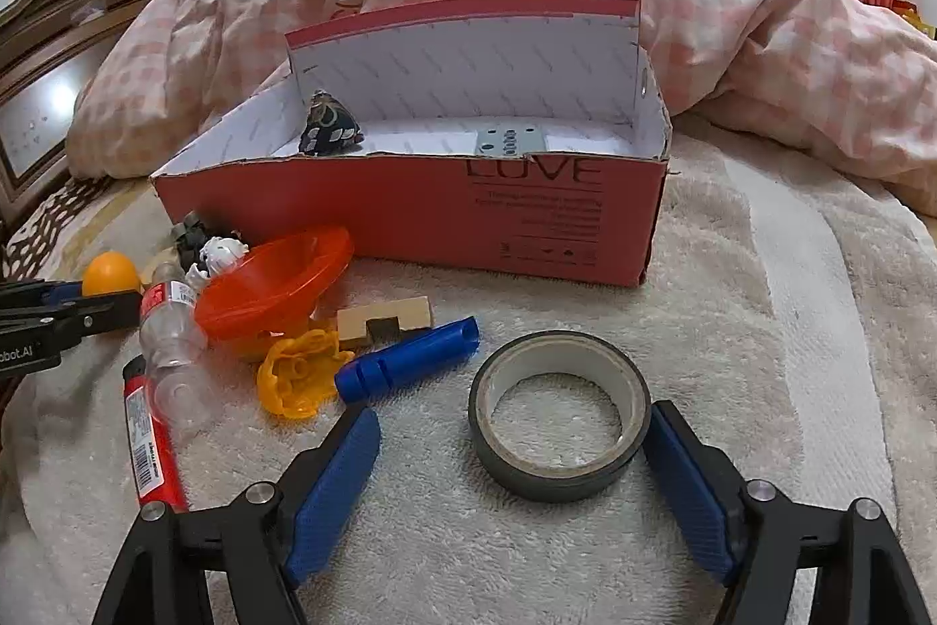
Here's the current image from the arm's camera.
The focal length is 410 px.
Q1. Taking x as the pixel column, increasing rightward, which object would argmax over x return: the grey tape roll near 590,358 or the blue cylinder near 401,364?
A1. the grey tape roll

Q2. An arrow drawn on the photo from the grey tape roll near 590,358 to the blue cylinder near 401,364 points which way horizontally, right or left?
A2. left

